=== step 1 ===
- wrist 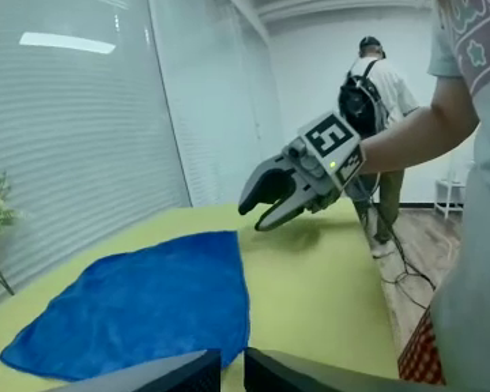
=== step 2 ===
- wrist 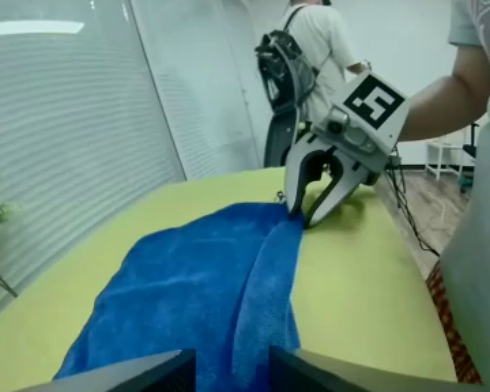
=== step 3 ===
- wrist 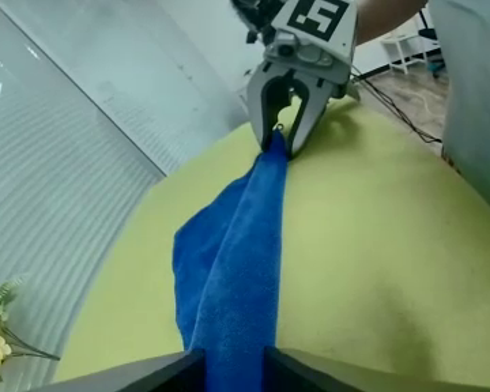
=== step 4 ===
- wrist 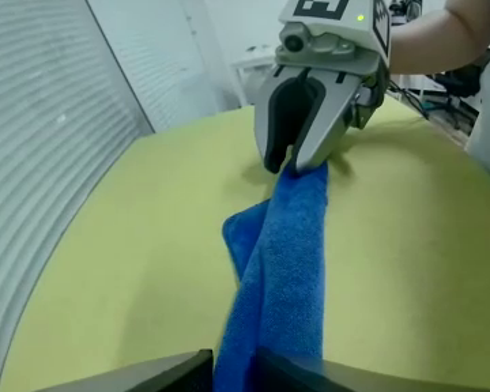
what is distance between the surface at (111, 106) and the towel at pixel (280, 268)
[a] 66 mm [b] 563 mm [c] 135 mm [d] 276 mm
b
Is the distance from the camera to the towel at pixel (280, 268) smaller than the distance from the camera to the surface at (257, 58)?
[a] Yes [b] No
a
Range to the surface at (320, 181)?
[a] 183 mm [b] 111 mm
a
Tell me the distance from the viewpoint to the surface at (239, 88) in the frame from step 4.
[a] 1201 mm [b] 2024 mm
b
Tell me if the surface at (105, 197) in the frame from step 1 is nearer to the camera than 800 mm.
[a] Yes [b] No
a
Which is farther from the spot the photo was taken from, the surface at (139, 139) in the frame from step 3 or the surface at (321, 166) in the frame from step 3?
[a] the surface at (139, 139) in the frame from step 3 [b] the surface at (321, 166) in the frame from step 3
a
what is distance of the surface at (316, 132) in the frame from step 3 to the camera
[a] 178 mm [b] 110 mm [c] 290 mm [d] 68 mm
c
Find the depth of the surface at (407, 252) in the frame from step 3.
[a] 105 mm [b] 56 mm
a
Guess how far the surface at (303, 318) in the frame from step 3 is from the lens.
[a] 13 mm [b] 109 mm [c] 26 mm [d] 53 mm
b
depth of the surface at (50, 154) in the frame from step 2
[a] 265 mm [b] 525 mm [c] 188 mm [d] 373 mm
d
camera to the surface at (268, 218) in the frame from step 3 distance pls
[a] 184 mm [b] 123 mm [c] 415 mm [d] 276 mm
a
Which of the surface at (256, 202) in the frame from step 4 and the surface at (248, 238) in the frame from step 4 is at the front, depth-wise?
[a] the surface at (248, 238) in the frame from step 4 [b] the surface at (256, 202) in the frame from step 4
a
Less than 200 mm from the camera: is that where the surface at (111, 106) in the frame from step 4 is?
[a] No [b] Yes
a
